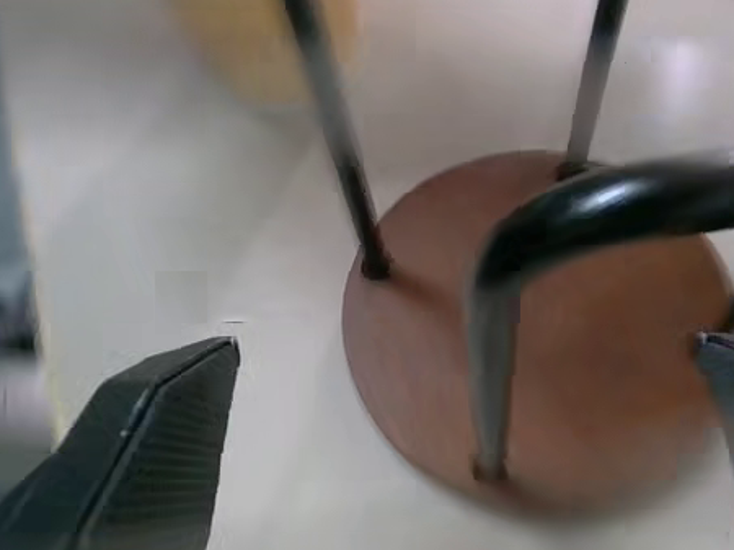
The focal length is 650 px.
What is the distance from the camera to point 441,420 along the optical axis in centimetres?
16.5

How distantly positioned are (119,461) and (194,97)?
0.622 ft

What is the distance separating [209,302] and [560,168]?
11.1cm

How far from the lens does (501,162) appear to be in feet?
0.645

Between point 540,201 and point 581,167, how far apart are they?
0.411ft

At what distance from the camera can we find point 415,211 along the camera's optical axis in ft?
0.643

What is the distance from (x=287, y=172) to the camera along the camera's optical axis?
0.690ft

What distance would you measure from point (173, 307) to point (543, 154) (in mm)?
120

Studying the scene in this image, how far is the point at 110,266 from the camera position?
0.668ft

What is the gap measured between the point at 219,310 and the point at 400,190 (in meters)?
0.065

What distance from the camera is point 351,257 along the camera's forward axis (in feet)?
0.632

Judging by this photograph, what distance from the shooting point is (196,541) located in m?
0.080

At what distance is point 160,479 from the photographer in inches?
2.80

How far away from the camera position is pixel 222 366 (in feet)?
0.311

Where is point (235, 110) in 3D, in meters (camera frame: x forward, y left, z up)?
(0.227, 0.045, 0.057)

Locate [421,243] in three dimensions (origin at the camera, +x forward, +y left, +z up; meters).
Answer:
(0.190, -0.016, 0.009)

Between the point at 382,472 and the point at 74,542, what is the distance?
110 millimetres

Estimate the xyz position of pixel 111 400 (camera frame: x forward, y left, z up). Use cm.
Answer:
(7.4, 2.9, -1.4)
